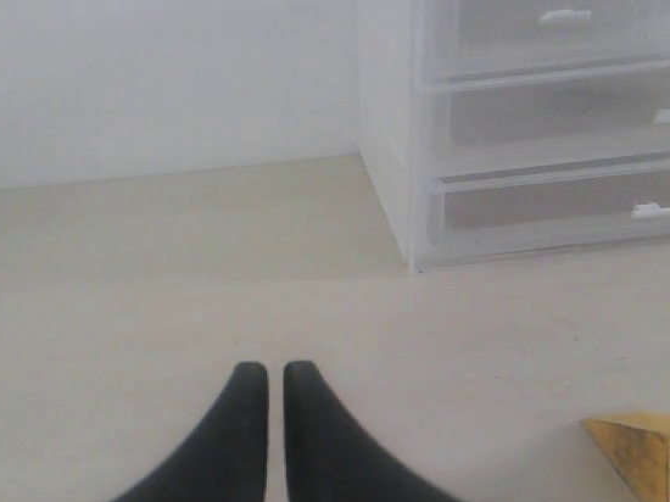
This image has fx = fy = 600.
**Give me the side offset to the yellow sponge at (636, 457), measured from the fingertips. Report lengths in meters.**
right 0.169 m

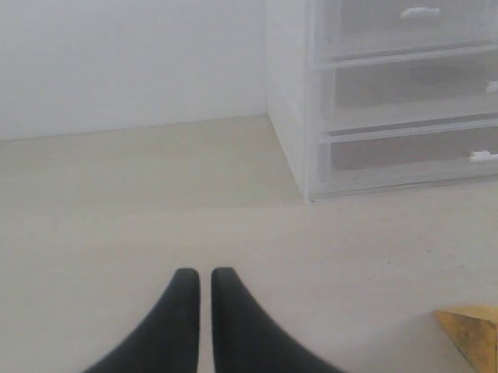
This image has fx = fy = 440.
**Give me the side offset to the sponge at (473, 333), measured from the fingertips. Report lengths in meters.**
right 0.169 m

